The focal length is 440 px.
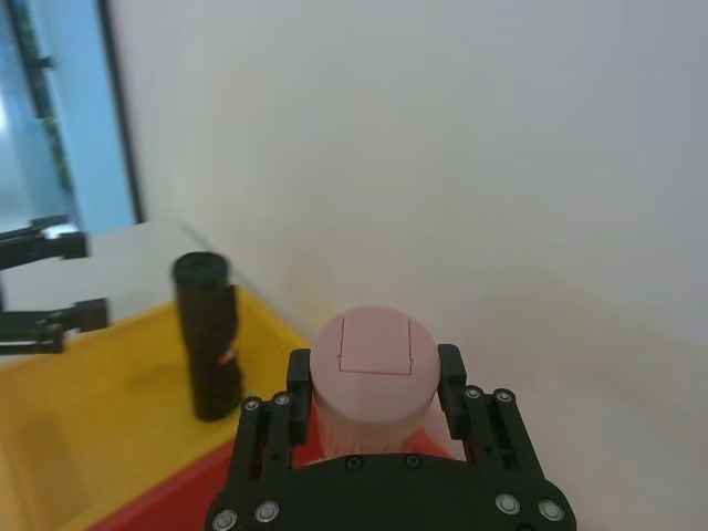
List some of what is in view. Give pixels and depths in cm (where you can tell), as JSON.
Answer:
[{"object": "red plastic bin", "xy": [188, 498], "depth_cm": 27.2}, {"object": "rectangular yellow plastic bin", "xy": [101, 415], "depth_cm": 39.7}, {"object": "garbage bag", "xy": [206, 335]}, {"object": "flip-top lid", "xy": [373, 381], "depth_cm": 15.3}]

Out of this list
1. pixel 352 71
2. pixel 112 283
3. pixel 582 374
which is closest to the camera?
pixel 582 374

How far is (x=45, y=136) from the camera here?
80.21 inches

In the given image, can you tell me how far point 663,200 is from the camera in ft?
0.72

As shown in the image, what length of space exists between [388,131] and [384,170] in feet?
0.11

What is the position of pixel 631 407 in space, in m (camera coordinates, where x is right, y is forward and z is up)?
(0.172, 0.269, -0.089)

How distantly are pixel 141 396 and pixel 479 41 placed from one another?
0.42m

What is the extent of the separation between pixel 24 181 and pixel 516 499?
257.7 cm

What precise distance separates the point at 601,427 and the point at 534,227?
0.14 metres

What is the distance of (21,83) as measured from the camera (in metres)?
1.92

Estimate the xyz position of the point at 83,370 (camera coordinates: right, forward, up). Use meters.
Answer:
(-0.257, 0.406, -0.099)

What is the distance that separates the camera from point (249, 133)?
509mm

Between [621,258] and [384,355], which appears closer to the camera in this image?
[384,355]

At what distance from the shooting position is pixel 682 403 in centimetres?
24.3

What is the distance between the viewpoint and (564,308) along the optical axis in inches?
11.21

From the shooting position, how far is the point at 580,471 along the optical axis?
1.023 ft

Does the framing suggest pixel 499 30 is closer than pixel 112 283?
Yes

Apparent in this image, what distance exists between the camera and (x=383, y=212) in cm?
37.8
